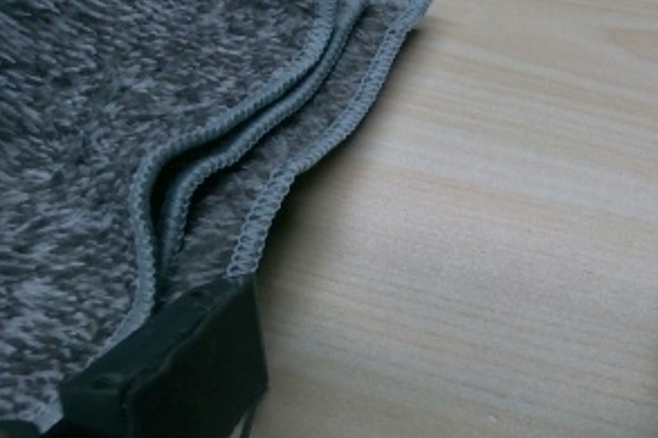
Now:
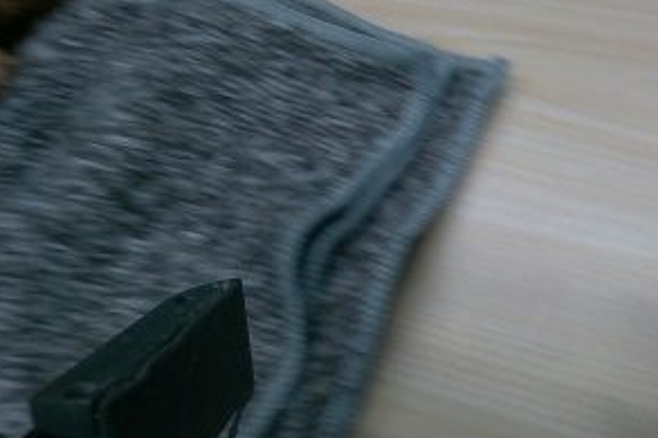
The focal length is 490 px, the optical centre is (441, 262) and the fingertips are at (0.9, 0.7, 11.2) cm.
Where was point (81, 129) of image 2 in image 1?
out of view
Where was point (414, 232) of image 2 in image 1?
[304, 166]
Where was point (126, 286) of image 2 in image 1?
out of view
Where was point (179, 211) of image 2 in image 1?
[20, 145]
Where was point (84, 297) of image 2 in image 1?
out of view
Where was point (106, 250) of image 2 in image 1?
out of view
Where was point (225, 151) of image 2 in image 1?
[87, 78]
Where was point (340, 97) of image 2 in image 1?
[230, 23]
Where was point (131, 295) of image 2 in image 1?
out of view
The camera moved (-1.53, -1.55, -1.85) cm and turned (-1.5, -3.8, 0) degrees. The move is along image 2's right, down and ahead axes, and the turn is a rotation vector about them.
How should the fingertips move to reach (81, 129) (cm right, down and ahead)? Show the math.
Match in image 1: out of view, so can't triangulate
Depth by eye ≈ 13.3 cm
Right of the camera ≈ -9.9 cm
Down from the camera ≈ -3.7 cm
From the fingertips = (right, down, depth) - fingertips = (-9.9, -3.7, 13.3) - (0.9, 0.7, 11.2) = (-10.8, -4.4, 2.1) cm
Between the fingers? no
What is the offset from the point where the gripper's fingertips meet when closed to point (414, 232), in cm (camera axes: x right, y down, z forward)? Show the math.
Match in image 1: (304, 166)
Lens distortion: small
Without the rotation = (304, 166) rotated by (1.5, 3.8, 0) degrees = (338, 154)
Shift in y = 154 - 232 = -78 px
Pixels from centre = 154 - 262 = -108 px
Depth = (focal length · move down - pixels from centre · move ahead) / shift = (490 · (-1.55) - (-108) · (-1.85)) / (-78) = (-759.5 - 199.8) / (-78) = -959.3 / (-78) = 12.3 cm
Right of the camera = (x - centre x) · depth / focal length = (414 - 441) · 12.3 / 490 = -0.7 cm
Down from the camera = (y - centre y) · depth / focal length = (232 - 262) · 12.3 / 490 = -0.8 cm
From the fingertips = (right, down, depth) - fingertips = (-0.7, -0.8, 12.3) - (0.9, 0.7, 11.2) = (-1.6, -1.5, 1.1) cm
Between the fingers? maybe
